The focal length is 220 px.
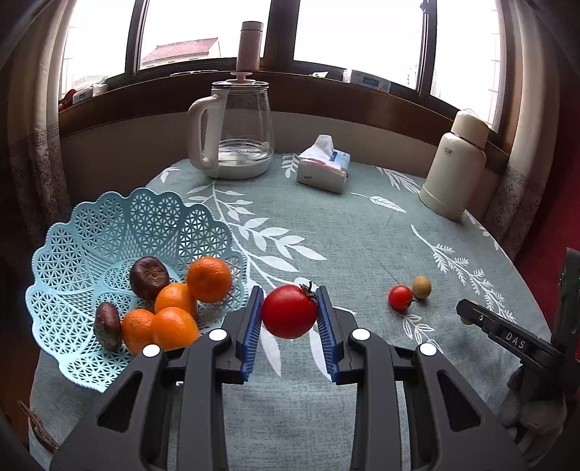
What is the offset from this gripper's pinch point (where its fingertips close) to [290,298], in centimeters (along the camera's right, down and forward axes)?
(0.1, -0.5, -2.4)

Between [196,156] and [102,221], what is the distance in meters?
0.204

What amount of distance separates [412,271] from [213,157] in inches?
14.86

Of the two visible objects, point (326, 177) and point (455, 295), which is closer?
point (455, 295)

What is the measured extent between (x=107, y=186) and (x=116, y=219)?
632 mm

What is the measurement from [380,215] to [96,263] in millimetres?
417

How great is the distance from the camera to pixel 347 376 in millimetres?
64

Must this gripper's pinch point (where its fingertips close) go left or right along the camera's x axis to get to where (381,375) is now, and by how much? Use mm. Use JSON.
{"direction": "right", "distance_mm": 29}

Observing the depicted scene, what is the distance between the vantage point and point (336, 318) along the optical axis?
0.091 meters

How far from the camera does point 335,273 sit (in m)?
0.255

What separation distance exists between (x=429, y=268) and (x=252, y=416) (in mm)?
290

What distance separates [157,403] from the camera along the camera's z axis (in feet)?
0.150

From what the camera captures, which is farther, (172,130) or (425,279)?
(172,130)

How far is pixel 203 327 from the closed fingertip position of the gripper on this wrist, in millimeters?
93

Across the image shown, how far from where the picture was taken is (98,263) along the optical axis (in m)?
0.179

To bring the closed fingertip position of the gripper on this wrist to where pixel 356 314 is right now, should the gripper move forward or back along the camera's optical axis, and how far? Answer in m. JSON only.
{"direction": "forward", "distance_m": 0.083}

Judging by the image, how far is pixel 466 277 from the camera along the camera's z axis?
268 mm

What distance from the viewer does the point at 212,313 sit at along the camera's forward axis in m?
0.179

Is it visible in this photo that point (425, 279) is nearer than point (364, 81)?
Yes

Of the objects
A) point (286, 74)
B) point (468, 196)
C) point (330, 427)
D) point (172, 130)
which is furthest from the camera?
point (172, 130)

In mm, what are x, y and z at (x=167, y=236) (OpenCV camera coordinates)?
(-138, -2, 230)

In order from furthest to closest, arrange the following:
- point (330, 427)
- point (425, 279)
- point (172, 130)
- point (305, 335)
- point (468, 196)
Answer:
point (172, 130) → point (468, 196) → point (425, 279) → point (305, 335) → point (330, 427)

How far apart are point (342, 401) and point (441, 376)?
0.124 meters

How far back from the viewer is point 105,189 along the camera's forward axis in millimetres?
607

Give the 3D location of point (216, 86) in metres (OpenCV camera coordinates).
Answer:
(-0.125, -0.267, 0.314)

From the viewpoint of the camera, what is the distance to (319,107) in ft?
1.772

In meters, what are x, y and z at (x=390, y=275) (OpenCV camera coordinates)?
(0.131, 0.049, 0.261)
